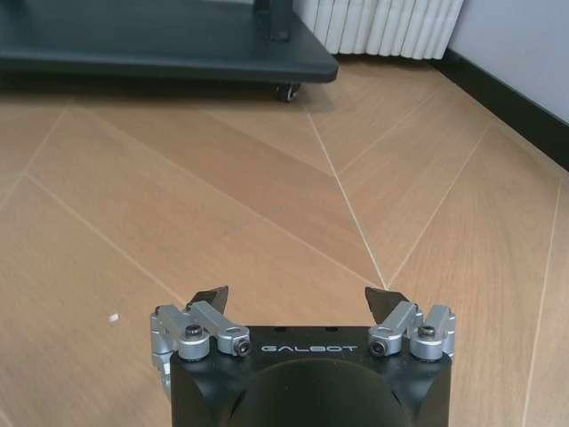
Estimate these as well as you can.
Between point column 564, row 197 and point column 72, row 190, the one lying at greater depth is point column 564, row 197.
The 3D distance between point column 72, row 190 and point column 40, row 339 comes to 0.194 m.
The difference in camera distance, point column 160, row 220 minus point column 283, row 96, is -0.260 m.
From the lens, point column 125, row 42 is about 0.557 m away.
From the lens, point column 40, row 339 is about 0.283 m away.
